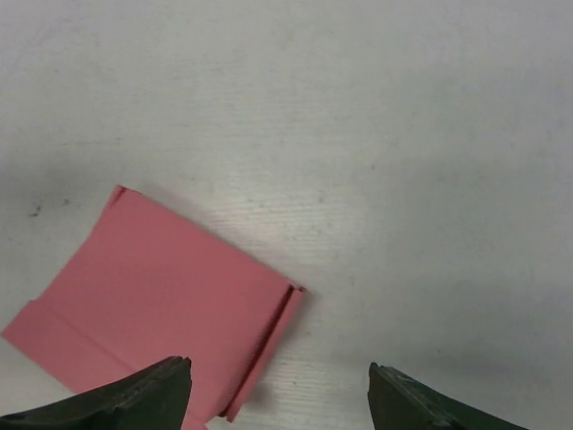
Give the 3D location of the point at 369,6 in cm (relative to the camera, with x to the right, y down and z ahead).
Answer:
(5.2, -13.1, 25.2)

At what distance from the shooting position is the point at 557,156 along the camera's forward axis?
22.1 cm

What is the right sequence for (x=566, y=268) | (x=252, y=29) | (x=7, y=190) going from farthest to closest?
(x=7, y=190), (x=252, y=29), (x=566, y=268)

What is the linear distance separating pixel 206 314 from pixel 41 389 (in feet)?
0.477

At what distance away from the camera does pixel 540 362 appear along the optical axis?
0.210 m

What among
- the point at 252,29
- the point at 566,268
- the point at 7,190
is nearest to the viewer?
the point at 566,268

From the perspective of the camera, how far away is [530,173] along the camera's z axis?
0.222 meters

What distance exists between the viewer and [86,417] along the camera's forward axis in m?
0.075

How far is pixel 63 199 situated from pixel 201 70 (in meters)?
0.133

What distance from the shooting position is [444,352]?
0.720 feet

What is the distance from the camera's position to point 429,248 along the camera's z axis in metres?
0.228

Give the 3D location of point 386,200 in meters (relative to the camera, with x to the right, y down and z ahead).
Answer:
(0.058, -0.008, 0.236)

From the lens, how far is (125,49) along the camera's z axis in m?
0.284

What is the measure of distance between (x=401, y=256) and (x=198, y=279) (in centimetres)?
11.5

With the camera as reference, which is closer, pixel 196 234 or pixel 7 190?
pixel 196 234

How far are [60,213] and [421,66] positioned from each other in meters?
0.258

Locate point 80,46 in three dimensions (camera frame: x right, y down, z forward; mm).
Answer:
(-153, -125, 292)

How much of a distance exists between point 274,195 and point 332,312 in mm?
78

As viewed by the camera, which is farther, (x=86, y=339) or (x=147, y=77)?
(x=147, y=77)

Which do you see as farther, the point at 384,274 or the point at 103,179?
the point at 103,179

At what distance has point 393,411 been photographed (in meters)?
0.109

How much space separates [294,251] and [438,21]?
0.164m

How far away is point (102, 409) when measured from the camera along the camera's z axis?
3.25 inches
